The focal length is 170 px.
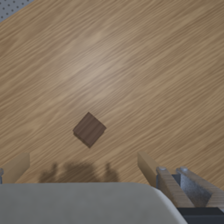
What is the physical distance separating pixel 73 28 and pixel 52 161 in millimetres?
342

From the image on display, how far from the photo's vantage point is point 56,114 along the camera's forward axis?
41.8cm

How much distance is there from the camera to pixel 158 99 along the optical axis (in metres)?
0.453

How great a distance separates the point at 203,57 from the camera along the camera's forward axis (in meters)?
0.466

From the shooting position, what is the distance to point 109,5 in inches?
16.93

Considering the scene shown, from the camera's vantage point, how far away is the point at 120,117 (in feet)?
1.445

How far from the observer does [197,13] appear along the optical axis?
461mm

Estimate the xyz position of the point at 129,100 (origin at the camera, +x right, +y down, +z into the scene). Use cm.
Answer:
(4.5, -3.1, 44.3)

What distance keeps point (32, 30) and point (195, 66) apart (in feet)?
1.408

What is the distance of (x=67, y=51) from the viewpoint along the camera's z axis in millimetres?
418

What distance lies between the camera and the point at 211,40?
468 mm

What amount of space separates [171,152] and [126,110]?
16.2 cm

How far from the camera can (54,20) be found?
1.352ft

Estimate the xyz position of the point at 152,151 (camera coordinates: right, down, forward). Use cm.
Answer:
(10.4, 10.5, 45.4)

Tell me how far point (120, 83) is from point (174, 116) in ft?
0.548

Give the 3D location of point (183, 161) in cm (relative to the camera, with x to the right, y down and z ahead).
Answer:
(18.7, 13.0, 46.6)
